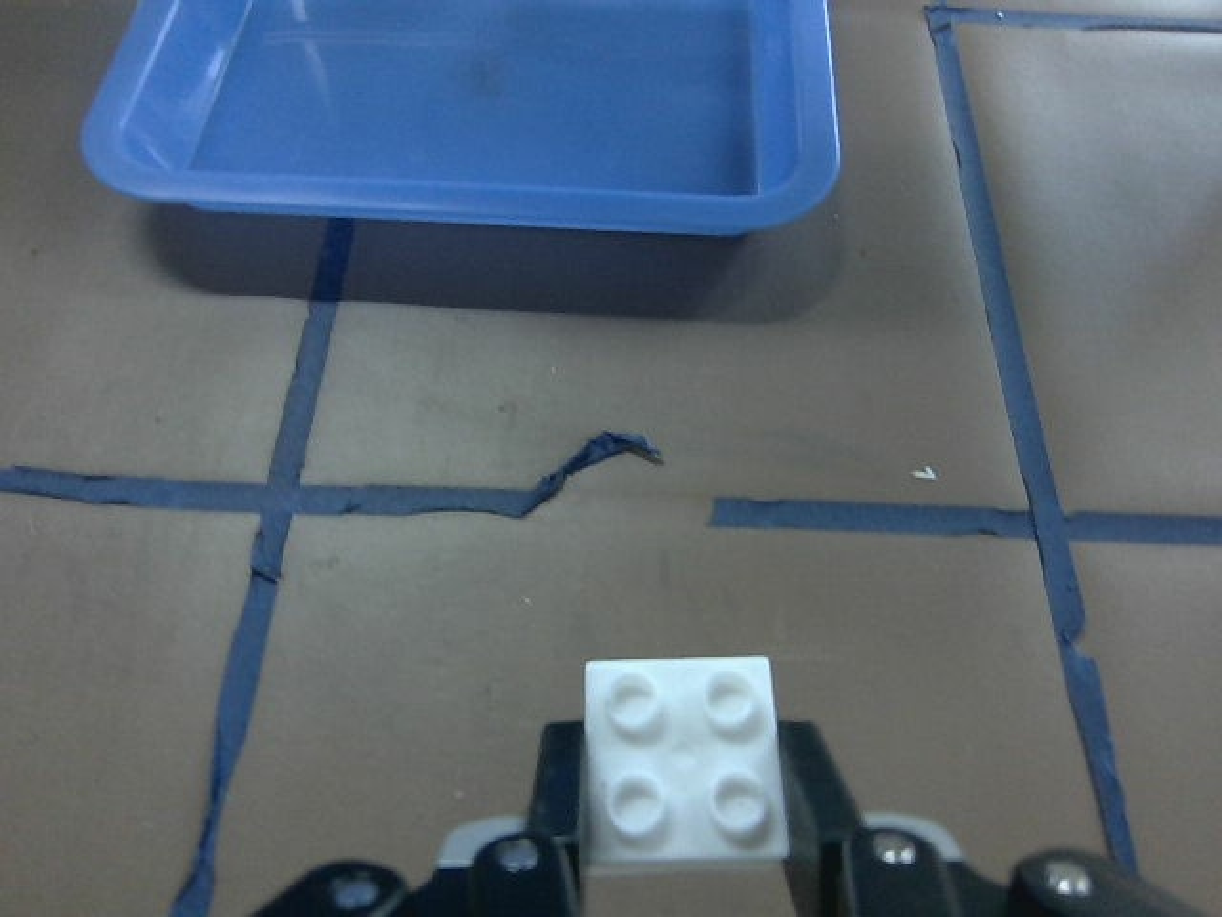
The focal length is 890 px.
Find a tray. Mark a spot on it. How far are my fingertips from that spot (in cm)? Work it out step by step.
Where the fingertips would meet: pixel (680, 778), depth ≈ 16.0 cm
Tray: pixel (642, 115), depth ≈ 35.8 cm
Ahead = object depth - fingertip depth = 35.8 - 16.0 = 19.8 cm
Right of the fingertips ≈ -0.1 cm
Down from the fingertips ≈ -19.6 cm
Straight-line distance = √(ahead² + right² + down²) = √(19.8² + (-0.1)² + (-19.6)²) = 27.9 cm
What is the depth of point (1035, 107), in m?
0.36
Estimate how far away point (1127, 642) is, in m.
0.26
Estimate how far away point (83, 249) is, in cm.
32.3
